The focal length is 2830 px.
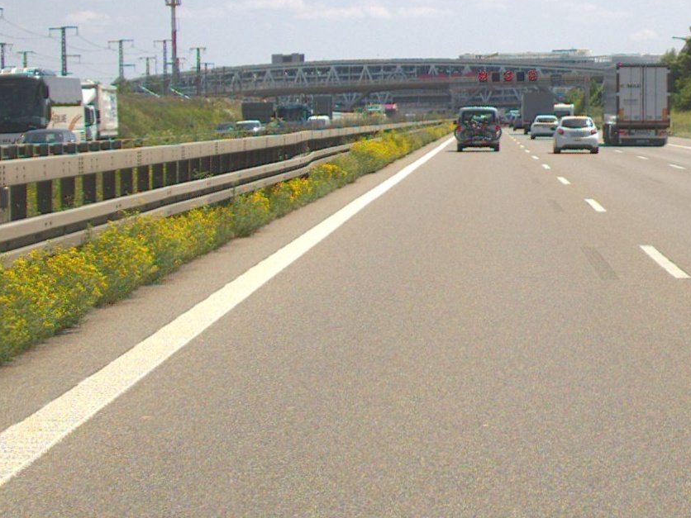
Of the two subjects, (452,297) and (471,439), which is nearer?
(471,439)

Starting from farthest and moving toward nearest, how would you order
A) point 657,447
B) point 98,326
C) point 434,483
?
point 98,326
point 657,447
point 434,483

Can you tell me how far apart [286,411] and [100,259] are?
566 cm

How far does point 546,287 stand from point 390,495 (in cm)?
1222

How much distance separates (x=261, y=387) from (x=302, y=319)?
4716mm

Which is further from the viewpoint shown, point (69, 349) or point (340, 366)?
point (69, 349)

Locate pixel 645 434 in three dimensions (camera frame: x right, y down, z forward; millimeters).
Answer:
(1384, 809, 13046)

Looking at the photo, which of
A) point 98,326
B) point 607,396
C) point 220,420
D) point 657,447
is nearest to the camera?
point 657,447

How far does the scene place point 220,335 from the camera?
1831cm

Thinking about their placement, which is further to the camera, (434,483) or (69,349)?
(69,349)

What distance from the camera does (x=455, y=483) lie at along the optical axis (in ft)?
37.2

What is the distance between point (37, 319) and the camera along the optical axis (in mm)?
16897

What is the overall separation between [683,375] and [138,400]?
3217mm

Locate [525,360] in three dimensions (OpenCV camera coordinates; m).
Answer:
(1.06, 0.60, 16.76)

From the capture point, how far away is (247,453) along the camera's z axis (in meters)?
12.3

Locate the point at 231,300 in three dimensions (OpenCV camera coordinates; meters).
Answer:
(-0.87, 0.31, 21.75)

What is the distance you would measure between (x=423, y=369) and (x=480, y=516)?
19.1 feet

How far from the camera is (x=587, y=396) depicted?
14.7m

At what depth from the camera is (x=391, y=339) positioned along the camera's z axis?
59.8 ft

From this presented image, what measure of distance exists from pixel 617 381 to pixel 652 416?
189 cm

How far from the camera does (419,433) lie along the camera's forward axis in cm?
1315

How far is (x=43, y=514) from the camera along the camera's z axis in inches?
413

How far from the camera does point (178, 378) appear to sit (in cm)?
1561
